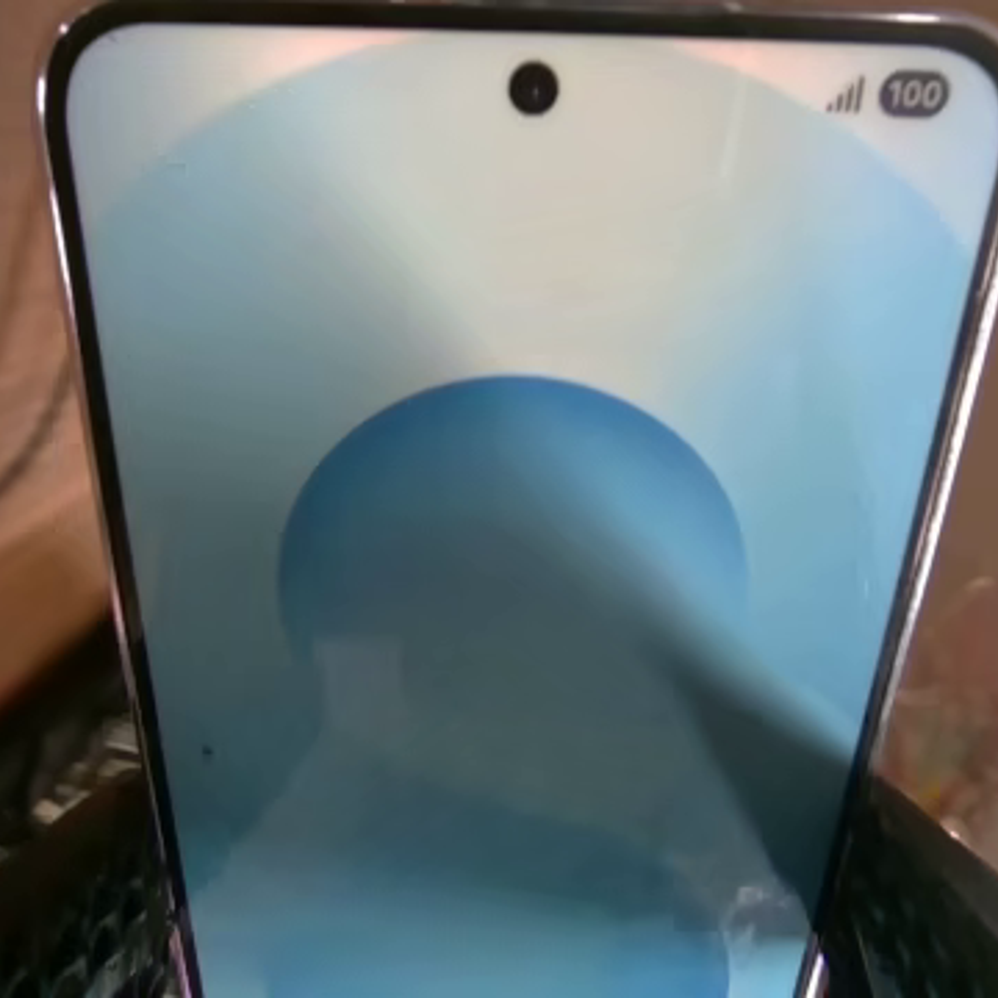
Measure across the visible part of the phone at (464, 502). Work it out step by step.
Physical size ≈ 7.1 cm
Opposite edges: (101, 497), (941, 509)
Size in the image = √((941 − 101)² + (509 − 497)²) = 840 px
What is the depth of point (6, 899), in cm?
6.7
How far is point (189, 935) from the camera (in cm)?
9.7
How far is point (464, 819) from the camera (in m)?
0.089
